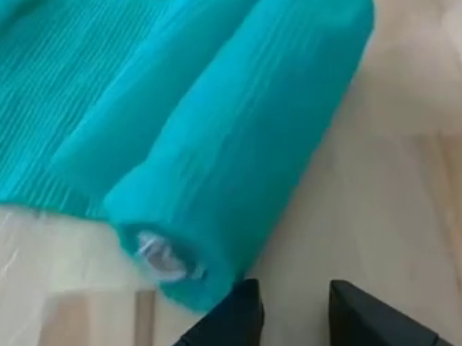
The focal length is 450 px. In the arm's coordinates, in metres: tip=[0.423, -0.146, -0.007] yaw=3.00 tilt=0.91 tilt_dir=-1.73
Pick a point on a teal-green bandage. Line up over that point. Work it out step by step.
Teal-green bandage: pixel (121, 106)
Spot straight below the gripper: (287, 305)
Offset right in the image ≈ -0.043 m
Offset up in the image ≈ 0.044 m
Image right, in the arm's axes = (cos(yaw), sin(yaw)) = (cos(3.00), sin(3.00)) = (-0.990, 0.141)
Image up, in the arm's axes = (-sin(yaw), cos(yaw)) = (-0.141, -0.990)
Move = offset right * image right + offset up * image up = -0.043 * (-0.990, 0.141) + 0.044 * (-0.141, -0.990) = (0.036, -0.050) m
Goal = tip + move = (0.423, -0.146) + (0.036, -0.050) = (0.459, -0.196) m
Distance to move = sqrt(0.036^2 + (-0.050)^2) = 0.062 m
Lined up before moving (within 0.02 m)? 0.062 >= 0.02, so no
